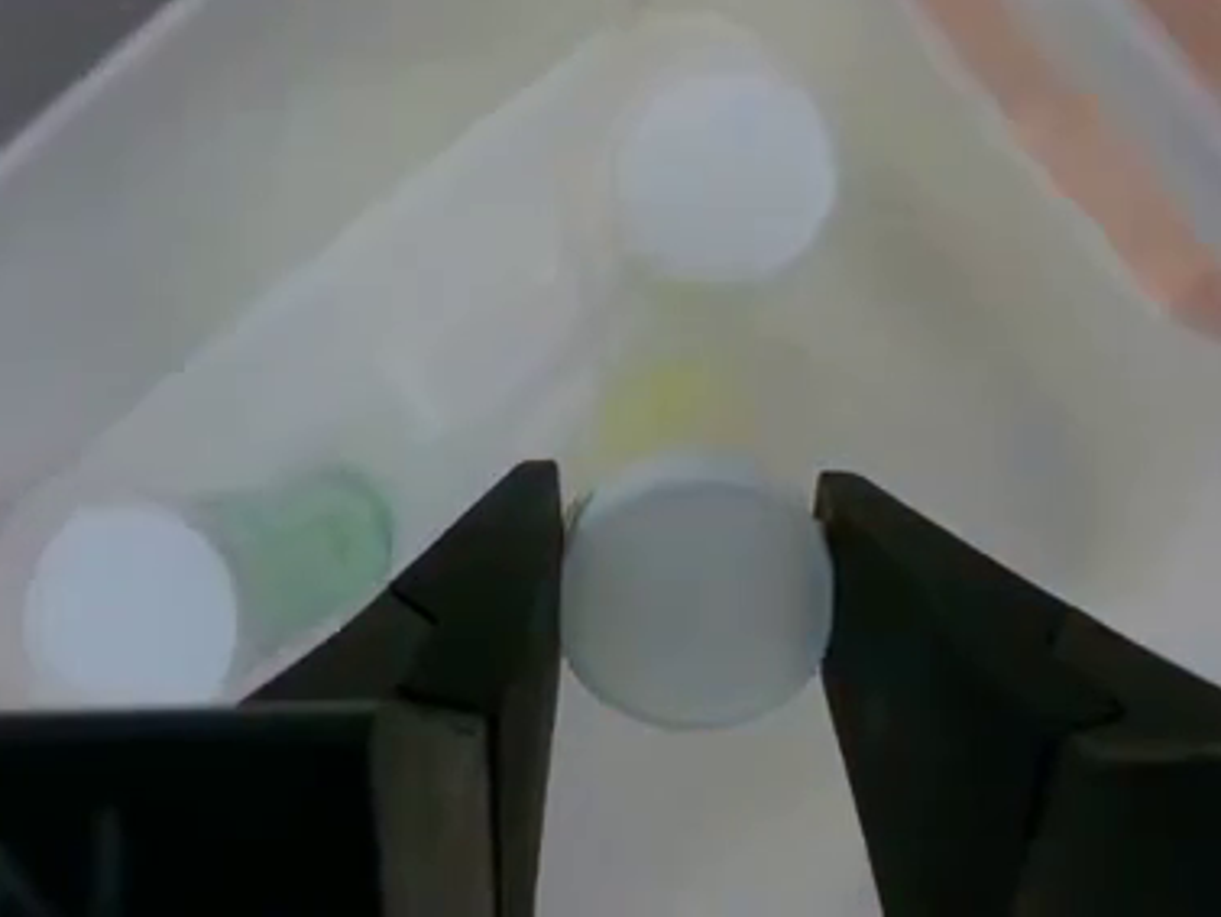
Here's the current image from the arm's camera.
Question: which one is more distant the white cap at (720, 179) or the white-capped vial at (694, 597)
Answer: Probably the white cap.

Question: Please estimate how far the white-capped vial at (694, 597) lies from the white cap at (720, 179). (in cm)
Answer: It's about 5.0 centimeters.

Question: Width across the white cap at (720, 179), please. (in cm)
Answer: roughly 2.5 centimeters

